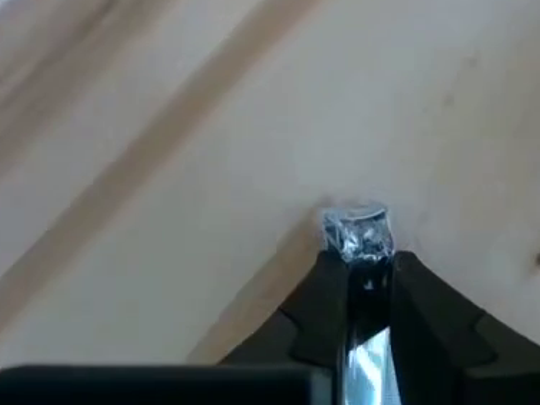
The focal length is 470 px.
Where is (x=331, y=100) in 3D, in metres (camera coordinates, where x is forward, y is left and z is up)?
(0.113, -0.015, 0.025)

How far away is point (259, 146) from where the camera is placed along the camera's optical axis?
0.111 meters

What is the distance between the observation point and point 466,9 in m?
0.116

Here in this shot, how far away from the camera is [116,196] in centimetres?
10.9

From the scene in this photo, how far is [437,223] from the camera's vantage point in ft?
0.367

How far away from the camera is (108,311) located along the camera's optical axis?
107 millimetres

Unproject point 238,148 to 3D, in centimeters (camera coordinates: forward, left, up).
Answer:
(11.0, 0.7, 1.3)

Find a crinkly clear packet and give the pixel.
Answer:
(358, 235)

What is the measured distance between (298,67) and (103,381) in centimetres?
9.1

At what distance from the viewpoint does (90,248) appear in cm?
10.8

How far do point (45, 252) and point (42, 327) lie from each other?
0.63 inches

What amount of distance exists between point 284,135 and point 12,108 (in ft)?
0.198

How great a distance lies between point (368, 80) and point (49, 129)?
75mm

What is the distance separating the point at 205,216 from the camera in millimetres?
109

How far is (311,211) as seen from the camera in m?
0.110
